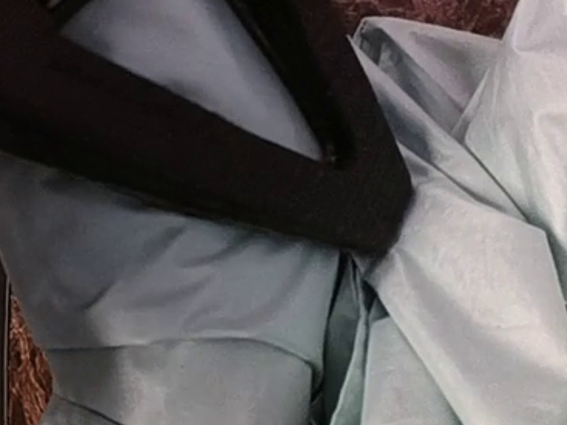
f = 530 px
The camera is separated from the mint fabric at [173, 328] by 0.077 meters.
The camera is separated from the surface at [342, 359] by 0.101 meters.
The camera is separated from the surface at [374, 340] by 0.097 meters.
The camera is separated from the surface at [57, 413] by 0.083 meters.
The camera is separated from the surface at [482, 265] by 0.088 meters.
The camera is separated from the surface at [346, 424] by 0.093 meters.
